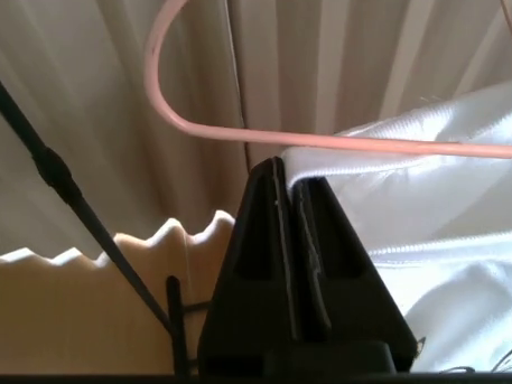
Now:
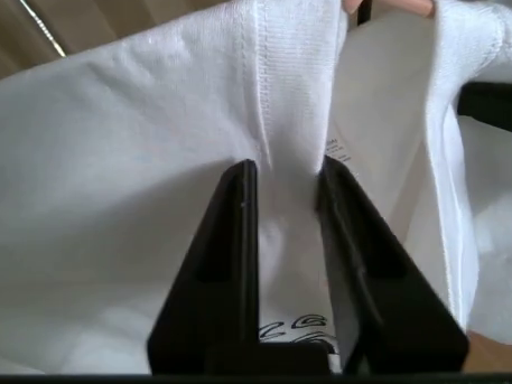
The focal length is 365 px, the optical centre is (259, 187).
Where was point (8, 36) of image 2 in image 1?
out of view
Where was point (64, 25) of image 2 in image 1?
out of view
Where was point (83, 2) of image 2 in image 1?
out of view
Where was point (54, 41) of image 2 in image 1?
out of view
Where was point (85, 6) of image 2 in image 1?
out of view
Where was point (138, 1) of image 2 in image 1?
out of view
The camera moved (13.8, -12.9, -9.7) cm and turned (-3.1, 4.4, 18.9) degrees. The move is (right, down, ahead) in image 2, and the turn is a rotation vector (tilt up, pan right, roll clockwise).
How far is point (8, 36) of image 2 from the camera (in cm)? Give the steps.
Same point in image 1: out of view, so can't triangulate
Estimated depth ≈ 69.6 cm
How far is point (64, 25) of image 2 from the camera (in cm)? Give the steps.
Same point in image 1: out of view, so can't triangulate
Estimated depth ≈ 72.8 cm
